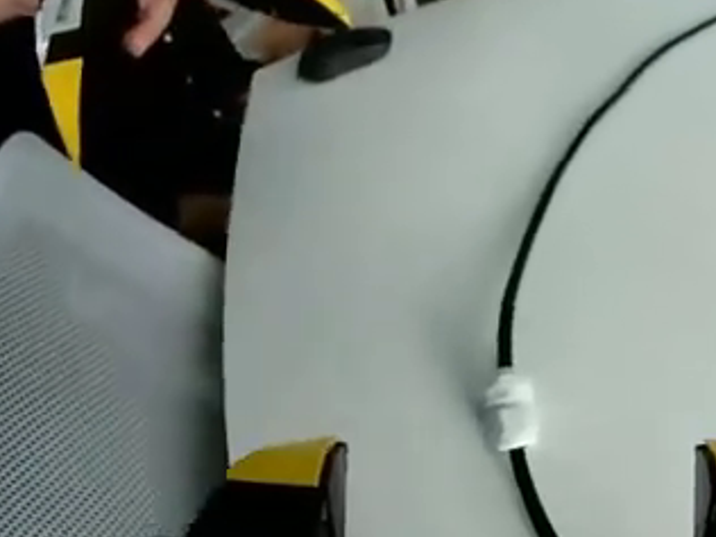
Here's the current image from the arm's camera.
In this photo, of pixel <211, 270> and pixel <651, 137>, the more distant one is pixel <211, 270>.
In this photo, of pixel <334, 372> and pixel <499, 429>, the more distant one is pixel <334, 372>.
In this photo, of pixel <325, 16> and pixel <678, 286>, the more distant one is pixel <325, 16>.
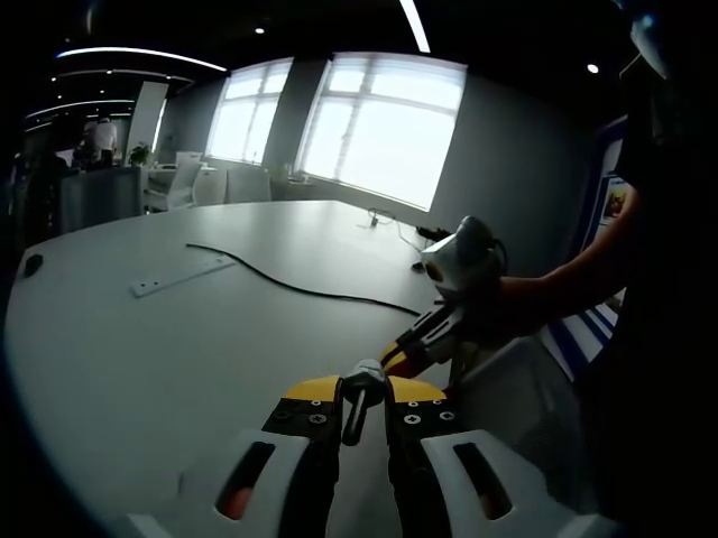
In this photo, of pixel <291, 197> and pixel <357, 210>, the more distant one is pixel <291, 197>.
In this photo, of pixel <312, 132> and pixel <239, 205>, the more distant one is pixel <312, 132>.
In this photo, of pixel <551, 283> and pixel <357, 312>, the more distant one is pixel <357, 312>.
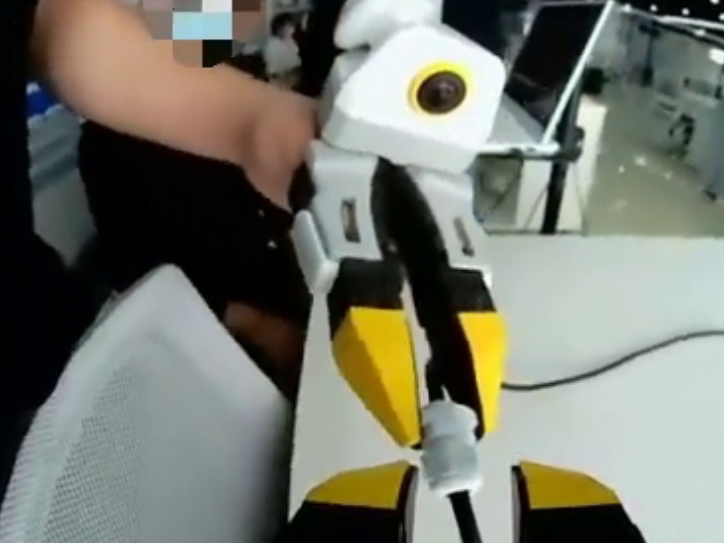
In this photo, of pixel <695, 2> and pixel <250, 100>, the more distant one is pixel <695, 2>.
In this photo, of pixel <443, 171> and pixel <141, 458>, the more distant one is pixel <141, 458>.
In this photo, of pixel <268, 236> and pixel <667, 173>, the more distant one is pixel <667, 173>.
